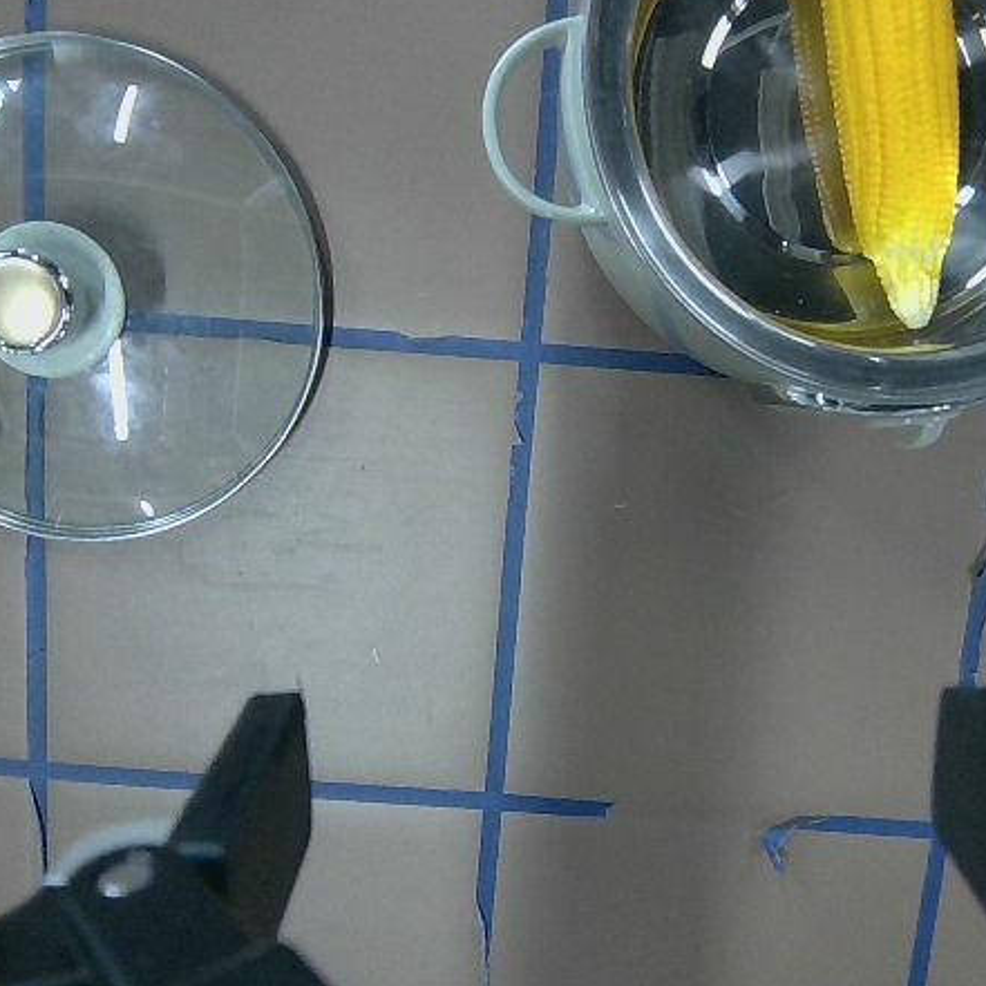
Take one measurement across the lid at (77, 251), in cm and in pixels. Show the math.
Actual size ≈ 24.2 cm
Opposite edges: (77, 32), (77, 539)
Apparent size = 539 − 32 = 507 px
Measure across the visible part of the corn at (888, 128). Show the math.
Actual size ≈ 4.6 cm
Opposite edges: (836, 133), (961, 122)
Apparent size = √((961 − 836)² + (133 − 122)²) = 125 px
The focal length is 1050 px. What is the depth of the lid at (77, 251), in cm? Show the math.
Depth = focal length × actual size ÷ apparent size = 1050 × 24.2 ÷ 507 = 50.1 cm
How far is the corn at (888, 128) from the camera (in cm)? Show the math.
Depth = focal length × actual size ÷ apparent size = 1050 × 4.6 ÷ 125 = 38.6 cm
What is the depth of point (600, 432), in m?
0.516
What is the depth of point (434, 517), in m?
0.523
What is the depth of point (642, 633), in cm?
53.4
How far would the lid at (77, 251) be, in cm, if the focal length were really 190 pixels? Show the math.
Depth = focal length × actual size ÷ apparent size = 190 × 24.2 ÷ 507 = 9.1 cm
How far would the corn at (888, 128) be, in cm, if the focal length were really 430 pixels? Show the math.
Depth = focal length × actual size ÷ apparent size = 430 × 4.6 ÷ 125 = 15.8 cm
